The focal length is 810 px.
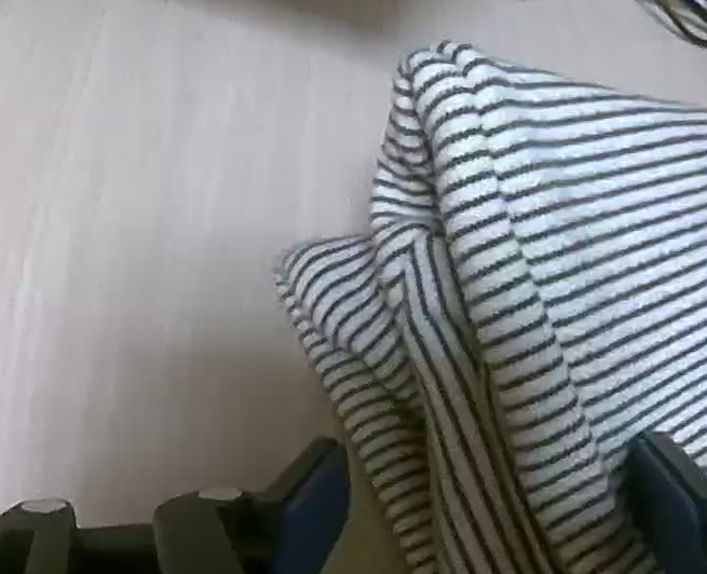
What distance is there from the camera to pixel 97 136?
0.713 feet

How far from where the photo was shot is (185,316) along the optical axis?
198 mm

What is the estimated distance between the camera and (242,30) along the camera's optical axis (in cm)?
26.4

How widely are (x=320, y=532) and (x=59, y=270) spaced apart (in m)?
0.109

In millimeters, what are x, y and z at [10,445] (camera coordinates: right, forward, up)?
(-76, 164, -34)

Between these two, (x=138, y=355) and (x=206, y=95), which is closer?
(x=138, y=355)

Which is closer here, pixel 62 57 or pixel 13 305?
pixel 13 305

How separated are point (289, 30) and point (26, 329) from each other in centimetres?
14.6

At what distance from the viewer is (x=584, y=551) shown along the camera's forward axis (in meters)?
0.133

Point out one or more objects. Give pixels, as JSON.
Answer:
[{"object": "striped shirt", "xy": [590, 282]}]

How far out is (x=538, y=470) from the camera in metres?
0.133

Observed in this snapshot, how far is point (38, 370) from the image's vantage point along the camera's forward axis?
17.5 centimetres

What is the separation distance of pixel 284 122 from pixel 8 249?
0.318 feet

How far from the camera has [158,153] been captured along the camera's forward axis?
0.222 meters

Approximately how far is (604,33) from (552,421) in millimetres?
280

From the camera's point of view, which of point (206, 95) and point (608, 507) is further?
point (206, 95)

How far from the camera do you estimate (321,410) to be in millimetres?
198

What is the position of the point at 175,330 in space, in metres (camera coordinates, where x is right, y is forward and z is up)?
(-0.044, 0.194, -0.011)
